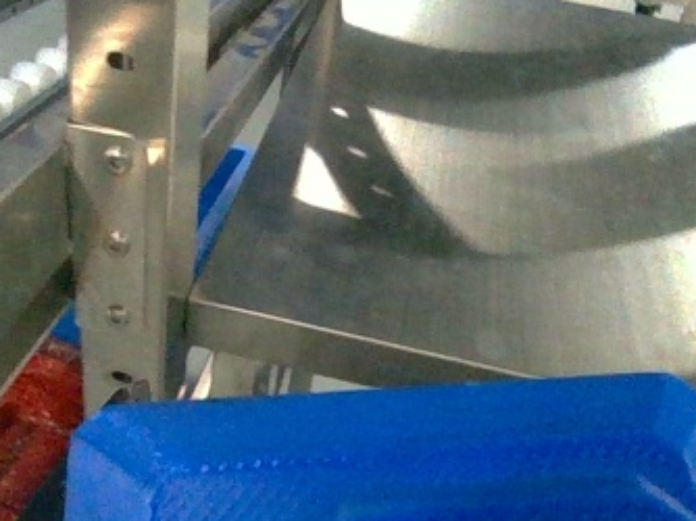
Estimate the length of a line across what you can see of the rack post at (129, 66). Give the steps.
Actual size ~ 6.1 cm
Edges: (67, 66), (205, 66)
Size in the image = 205 - 67 = 138 px
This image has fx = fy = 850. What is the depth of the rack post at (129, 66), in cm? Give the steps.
Depth = focal length * actual size / size in the image = 850 * 6.1 / 138 = 37.6 cm
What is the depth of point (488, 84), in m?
0.759
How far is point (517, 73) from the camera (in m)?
0.783
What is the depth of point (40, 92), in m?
0.520
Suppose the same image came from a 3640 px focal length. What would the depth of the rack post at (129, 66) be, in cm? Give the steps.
Depth = focal length * actual size / size in the image = 3640 * 6.1 / 138 = 160.9 cm
